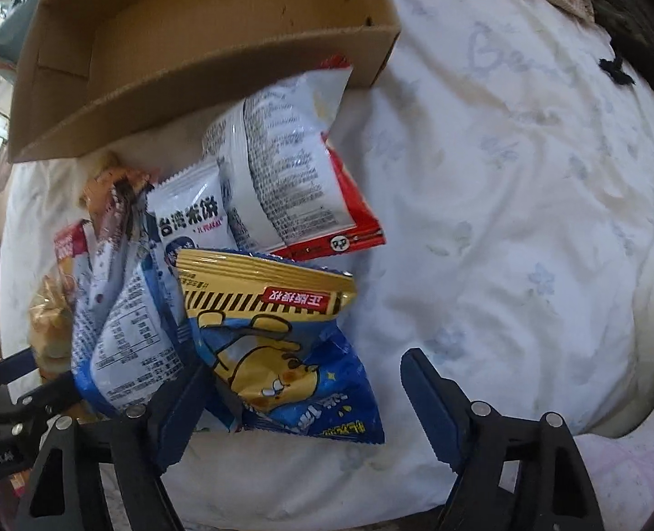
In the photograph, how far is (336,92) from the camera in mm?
119

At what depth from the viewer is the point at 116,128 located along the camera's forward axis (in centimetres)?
14.5

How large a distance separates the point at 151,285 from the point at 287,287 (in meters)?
0.064

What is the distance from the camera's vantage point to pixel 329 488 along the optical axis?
123mm

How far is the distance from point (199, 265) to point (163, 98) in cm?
11.2

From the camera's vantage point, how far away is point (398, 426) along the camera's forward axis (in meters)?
0.128

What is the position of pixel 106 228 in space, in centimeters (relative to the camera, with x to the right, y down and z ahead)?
(-11.9, -2.2, 11.8)

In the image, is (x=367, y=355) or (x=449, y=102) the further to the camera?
(x=449, y=102)

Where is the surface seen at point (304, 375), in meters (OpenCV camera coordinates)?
(-0.008, 0.043, 0.104)

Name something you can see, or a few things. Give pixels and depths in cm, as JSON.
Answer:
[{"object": "bed", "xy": [503, 203], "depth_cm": 14.2}]

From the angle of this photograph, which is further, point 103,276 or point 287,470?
point 287,470

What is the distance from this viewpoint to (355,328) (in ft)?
0.452

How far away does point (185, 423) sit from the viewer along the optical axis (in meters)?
0.070

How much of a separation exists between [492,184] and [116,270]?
0.691 feet

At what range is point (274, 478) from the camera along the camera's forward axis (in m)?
0.126

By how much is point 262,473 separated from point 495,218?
20.0 centimetres

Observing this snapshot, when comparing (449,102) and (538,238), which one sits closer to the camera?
(538,238)

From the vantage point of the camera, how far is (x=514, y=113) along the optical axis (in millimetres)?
149
